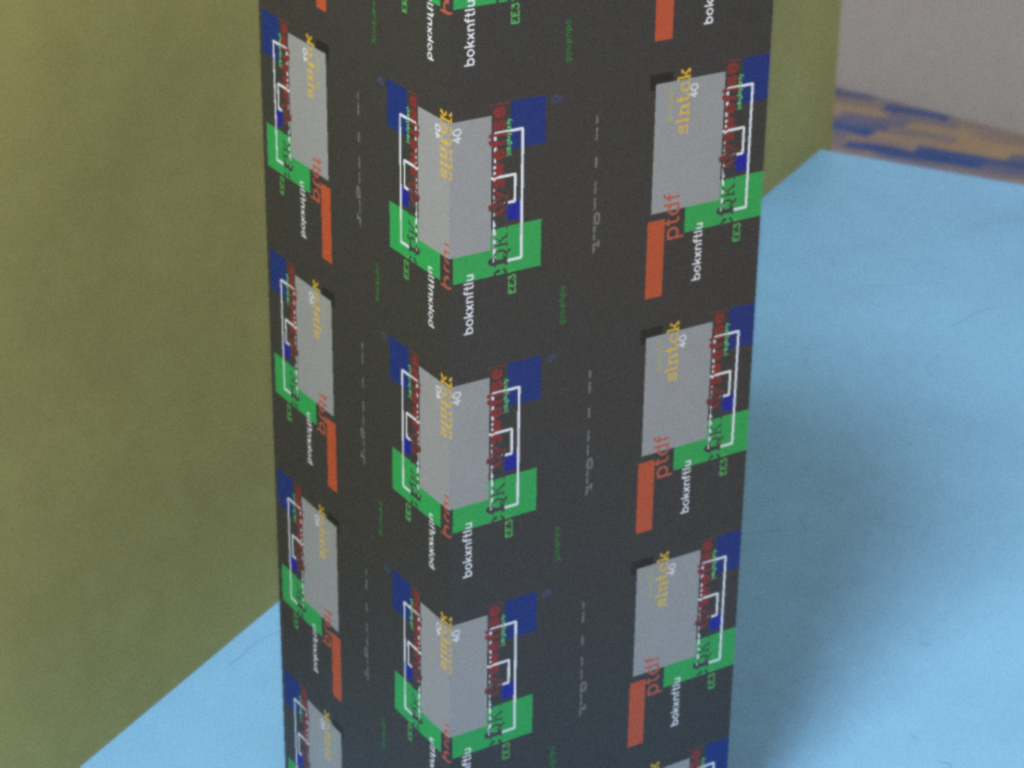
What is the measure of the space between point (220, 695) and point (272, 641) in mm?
27

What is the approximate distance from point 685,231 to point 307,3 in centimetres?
8.3

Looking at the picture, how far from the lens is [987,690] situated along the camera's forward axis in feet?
1.908

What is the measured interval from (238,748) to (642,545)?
0.135 metres

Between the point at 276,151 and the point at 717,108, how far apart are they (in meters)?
0.091

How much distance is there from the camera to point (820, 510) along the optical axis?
0.665m

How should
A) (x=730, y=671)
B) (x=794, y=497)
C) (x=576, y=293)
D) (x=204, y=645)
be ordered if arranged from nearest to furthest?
1. (x=576, y=293)
2. (x=730, y=671)
3. (x=204, y=645)
4. (x=794, y=497)

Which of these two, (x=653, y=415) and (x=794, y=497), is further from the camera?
(x=794, y=497)

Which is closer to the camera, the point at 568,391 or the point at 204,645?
the point at 568,391

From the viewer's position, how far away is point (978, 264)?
82.9cm

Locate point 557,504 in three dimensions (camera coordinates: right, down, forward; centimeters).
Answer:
(0.9, 2.3, 45.4)

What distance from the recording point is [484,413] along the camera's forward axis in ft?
1.431

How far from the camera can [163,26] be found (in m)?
0.516

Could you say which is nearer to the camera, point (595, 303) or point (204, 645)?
point (595, 303)

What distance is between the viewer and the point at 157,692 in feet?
1.875

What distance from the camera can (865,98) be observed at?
12.872 feet

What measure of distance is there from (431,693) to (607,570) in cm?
4.2

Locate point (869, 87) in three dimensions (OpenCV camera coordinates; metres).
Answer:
(0.592, -0.491, 3.936)

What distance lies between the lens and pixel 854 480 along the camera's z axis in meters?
0.681

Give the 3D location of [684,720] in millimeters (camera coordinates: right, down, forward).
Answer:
(36, 70, 496)

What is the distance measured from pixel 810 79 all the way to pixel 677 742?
45.9cm

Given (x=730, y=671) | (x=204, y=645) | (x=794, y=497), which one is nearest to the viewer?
(x=730, y=671)

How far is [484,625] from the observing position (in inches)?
17.94
